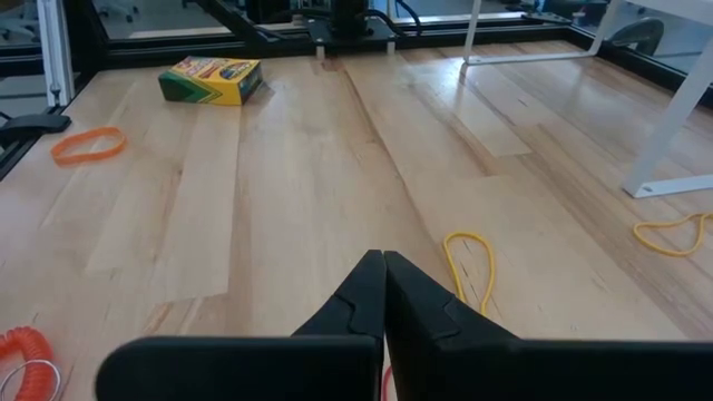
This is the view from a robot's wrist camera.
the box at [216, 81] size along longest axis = 4 inches
